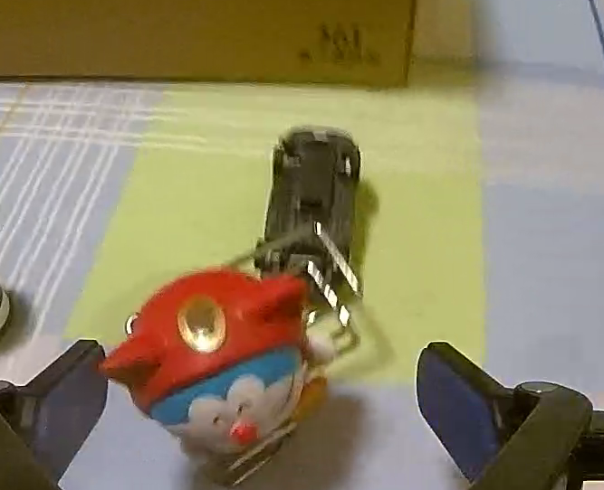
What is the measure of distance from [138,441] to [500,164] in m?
0.18

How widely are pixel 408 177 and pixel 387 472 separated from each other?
12.4 centimetres

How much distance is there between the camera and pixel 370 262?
249 millimetres

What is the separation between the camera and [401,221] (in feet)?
0.85

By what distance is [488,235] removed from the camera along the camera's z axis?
255mm

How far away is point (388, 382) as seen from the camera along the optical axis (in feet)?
0.72

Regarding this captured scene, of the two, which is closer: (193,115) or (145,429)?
(145,429)

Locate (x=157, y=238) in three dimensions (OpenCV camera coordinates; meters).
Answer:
(-0.056, -0.002, 0.258)

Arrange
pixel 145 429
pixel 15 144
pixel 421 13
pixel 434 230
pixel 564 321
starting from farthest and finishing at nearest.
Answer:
1. pixel 421 13
2. pixel 15 144
3. pixel 434 230
4. pixel 564 321
5. pixel 145 429

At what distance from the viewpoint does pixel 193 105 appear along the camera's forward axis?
0.993 ft

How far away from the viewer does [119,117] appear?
0.30m

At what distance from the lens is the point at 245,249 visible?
0.832 ft

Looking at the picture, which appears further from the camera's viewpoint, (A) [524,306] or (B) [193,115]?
(B) [193,115]

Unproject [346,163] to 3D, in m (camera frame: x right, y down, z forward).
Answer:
(0.017, -0.030, 0.249)

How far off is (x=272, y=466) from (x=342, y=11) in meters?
0.18

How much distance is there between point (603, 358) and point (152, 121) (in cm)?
21.3

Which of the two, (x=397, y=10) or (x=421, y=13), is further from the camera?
(x=421, y=13)

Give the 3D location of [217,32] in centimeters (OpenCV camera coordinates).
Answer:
(-3.6, -9.2, 28.1)

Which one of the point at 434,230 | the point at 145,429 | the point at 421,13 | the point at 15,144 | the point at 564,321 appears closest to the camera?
the point at 145,429

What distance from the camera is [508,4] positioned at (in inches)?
13.74

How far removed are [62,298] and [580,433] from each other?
19.9 centimetres

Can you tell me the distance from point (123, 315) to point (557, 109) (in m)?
0.21

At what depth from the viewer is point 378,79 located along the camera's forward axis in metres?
0.30
